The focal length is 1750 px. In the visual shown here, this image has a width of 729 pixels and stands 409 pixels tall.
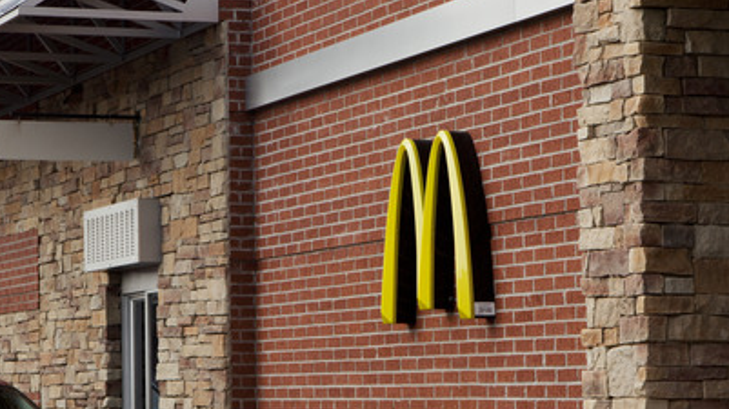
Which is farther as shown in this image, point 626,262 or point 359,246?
point 359,246

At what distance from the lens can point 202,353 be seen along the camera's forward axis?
12.4m

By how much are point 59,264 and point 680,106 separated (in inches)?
340

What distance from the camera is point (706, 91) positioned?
26.0 feet

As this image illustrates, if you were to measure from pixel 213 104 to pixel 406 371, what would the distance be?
9.76ft

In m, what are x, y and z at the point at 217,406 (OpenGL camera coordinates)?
(-1.03, -1.41, -12.19)

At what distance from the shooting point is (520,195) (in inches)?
368

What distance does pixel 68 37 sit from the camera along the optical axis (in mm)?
13957

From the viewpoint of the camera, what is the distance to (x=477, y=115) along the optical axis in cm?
977

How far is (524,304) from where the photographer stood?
9.30m

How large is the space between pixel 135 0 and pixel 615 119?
6.87m

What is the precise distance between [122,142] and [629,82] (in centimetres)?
657

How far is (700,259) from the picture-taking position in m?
7.84

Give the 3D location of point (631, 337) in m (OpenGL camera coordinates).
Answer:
(1.18, -0.59, -7.80)

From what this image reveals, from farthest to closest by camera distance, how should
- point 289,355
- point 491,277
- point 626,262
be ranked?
point 289,355 → point 491,277 → point 626,262

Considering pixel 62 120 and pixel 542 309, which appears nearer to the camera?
pixel 542 309

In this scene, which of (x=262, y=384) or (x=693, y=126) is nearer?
(x=693, y=126)

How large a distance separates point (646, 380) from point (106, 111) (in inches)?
306

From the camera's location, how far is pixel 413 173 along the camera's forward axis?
1006cm

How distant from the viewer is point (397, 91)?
34.8 feet

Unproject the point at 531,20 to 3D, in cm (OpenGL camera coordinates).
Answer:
(88, 96, -929)

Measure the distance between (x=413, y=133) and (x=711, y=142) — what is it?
283 cm

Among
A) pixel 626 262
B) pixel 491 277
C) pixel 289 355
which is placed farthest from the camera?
pixel 289 355
